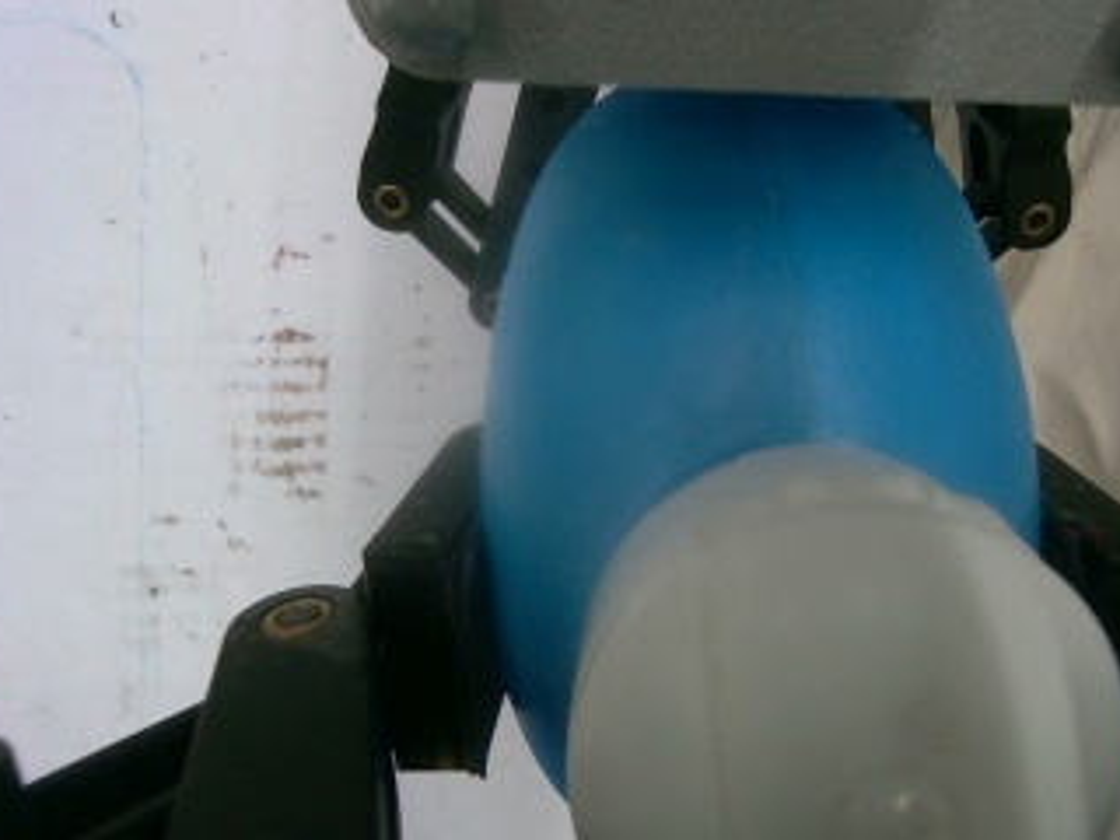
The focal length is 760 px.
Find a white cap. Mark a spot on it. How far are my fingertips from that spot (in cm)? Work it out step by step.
Where the fingertips would meet: pixel (727, 471), depth ≈ 11.4 cm
White cap: pixel (848, 673), depth ≈ 5.1 cm
Ahead = object depth - fingertip depth = 5.1 - 11.4 = -6.3 cm
Right of the fingertips ≈ 0.3 cm
Down from the fingertips ≈ 1.0 cm
Distance = √(ahead² + right² + down²) = √((-6.3)² + 0.3² + 1.0²) = 6.4 cm
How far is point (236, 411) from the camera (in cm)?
32.0
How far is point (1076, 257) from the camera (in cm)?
41.6
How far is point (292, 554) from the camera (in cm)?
32.6
